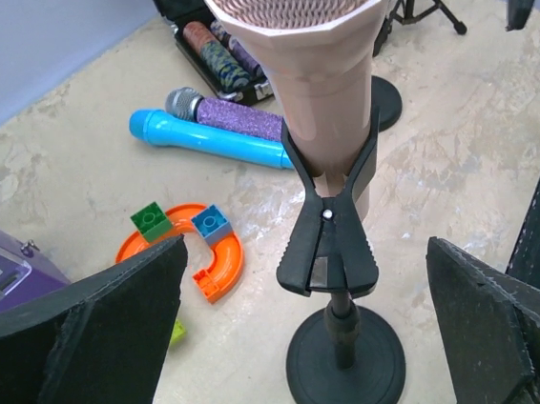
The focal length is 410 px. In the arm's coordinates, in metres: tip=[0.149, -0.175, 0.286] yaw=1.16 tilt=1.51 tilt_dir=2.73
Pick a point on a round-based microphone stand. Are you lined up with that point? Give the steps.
Round-based microphone stand: pixel (345, 366)
Where the gripper would land if lowered vertically: (307, 255)
Offset right in the image ~ 0.009 m
Offset up in the image ~ 0.021 m (measured parallel to the ground, though from here the point appears below the landing spot)
Image right, in the arm's axes = (cos(yaw), sin(yaw)) = (cos(1.16), sin(1.16)) = (0.399, 0.917)
Image up, in the arm's axes = (-sin(yaw), cos(yaw)) = (-0.917, 0.399)
Move = offset right * image right + offset up * image up = 0.009 * (0.399, 0.917) + 0.021 * (-0.917, 0.399) = (-0.016, 0.017) m
Target = tip + move = (0.149, -0.175) + (-0.016, 0.017) = (0.133, -0.158) m
Length of the move = sqrt((-0.016)**2 + 0.017**2) = 0.023 m
Lined up (within 0.02 m)? 0.023 >= 0.02, so no
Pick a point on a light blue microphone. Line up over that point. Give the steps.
Light blue microphone: pixel (156, 128)
Where the gripper would land if lowered vertically: (307, 255)
Offset right in the image ~ -0.225 m
Offset up in the image ~ 0.307 m
Image right, in the arm's axes = (cos(yaw), sin(yaw)) = (cos(1.16), sin(1.16)) = (0.399, 0.917)
Image up, in the arm's axes = (-sin(yaw), cos(yaw)) = (-0.917, 0.399)
Move = offset right * image right + offset up * image up = -0.225 * (0.399, 0.917) + 0.307 * (-0.917, 0.399) = (-0.371, -0.084) m
Target = tip + move = (0.149, -0.175) + (-0.371, -0.084) = (-0.222, -0.259) m
Length of the move = sqrt((-0.371)**2 + (-0.084)**2) = 0.380 m
Lined up to begin with (within 0.02 m)? 0.380 >= 0.02, so no
